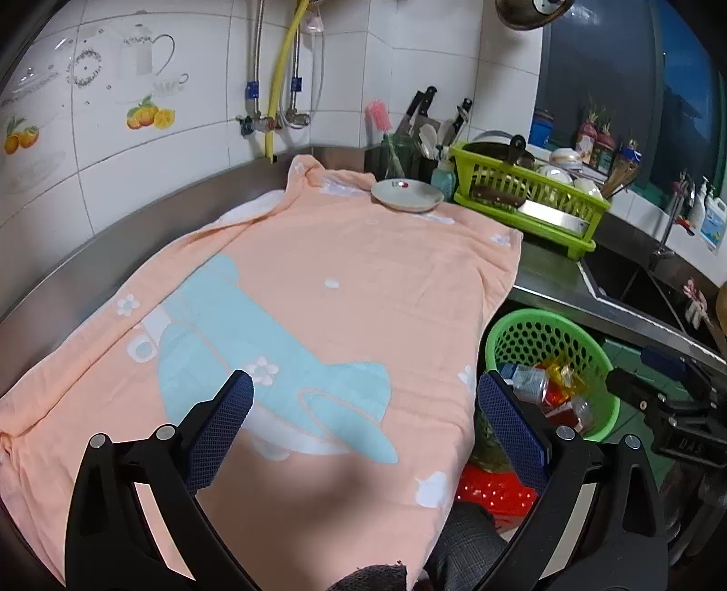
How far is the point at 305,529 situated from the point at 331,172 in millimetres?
758

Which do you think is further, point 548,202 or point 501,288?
point 548,202

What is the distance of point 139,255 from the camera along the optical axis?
350 mm

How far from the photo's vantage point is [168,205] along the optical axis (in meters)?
0.379

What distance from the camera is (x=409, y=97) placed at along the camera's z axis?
74.7 centimetres

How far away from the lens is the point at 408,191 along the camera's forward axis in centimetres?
72.1

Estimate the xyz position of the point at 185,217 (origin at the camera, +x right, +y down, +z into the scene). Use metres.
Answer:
(-0.329, -0.141, 0.421)

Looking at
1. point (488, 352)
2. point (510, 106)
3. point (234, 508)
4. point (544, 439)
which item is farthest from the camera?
point (510, 106)

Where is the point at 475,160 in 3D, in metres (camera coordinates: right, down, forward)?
(0.243, -0.295, 0.537)

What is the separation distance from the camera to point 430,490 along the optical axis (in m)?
0.192

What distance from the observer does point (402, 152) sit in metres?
0.734

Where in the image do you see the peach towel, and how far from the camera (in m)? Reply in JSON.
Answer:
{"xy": [341, 291], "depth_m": 0.390}

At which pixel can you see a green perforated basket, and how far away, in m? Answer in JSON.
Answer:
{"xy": [545, 324], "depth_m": 0.446}

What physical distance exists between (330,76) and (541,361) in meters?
0.868

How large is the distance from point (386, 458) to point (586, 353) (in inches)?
16.98

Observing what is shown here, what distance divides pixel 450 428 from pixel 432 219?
488 mm

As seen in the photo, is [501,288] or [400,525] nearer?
[400,525]

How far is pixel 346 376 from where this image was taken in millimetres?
282

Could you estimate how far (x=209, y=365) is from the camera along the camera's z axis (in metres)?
0.272
